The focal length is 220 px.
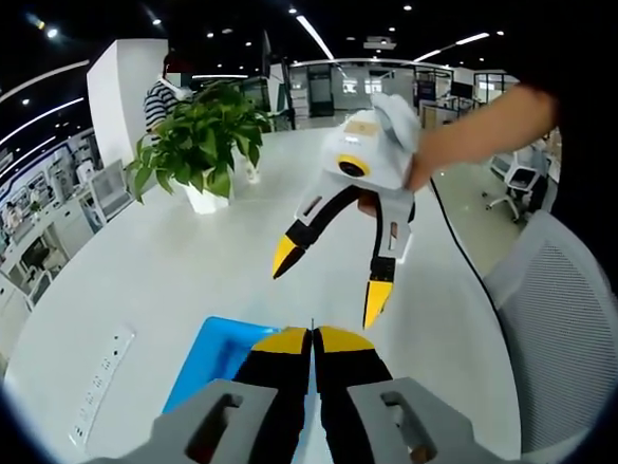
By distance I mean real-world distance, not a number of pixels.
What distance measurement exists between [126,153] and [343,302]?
126.31 inches

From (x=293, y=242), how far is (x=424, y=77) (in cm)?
644.9

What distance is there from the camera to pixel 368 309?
0.18 m

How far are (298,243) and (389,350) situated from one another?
0.572 ft

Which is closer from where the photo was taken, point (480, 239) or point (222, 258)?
point (222, 258)

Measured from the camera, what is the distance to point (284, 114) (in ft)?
5.49

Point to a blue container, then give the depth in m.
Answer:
(217, 357), 0.237 m

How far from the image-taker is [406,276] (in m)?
0.33

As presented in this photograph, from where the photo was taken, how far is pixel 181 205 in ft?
2.17

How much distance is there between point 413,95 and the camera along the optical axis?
464.5 centimetres

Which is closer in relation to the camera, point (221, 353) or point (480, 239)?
point (221, 353)

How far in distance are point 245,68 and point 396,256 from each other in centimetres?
580.0

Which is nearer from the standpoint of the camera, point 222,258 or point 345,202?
point 345,202

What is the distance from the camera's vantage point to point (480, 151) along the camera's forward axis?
18.0 centimetres

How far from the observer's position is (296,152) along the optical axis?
39.68 inches

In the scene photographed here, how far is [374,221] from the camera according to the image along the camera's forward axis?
47.0 cm

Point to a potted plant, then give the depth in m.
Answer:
(194, 141), 0.398 m

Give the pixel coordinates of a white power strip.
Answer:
(101, 385)

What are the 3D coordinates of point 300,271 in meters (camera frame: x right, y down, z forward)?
(-0.014, 0.066, 0.373)

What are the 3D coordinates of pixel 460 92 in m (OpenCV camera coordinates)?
(3.349, -3.070, 3.367)
